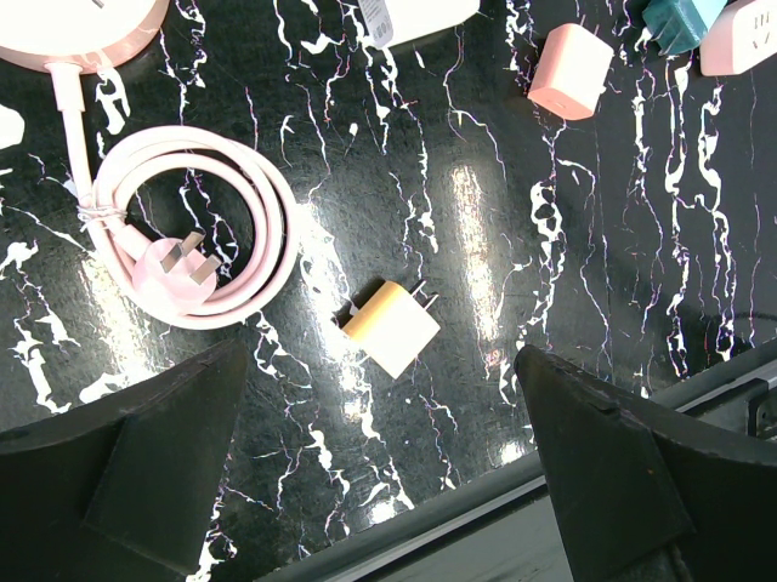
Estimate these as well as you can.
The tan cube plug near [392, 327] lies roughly 4.9 inches from the fingertips.
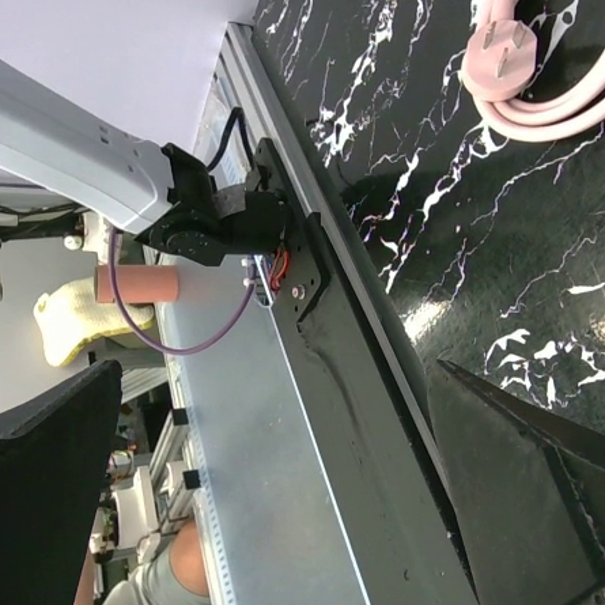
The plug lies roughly 8.6 inches from the fingertips.
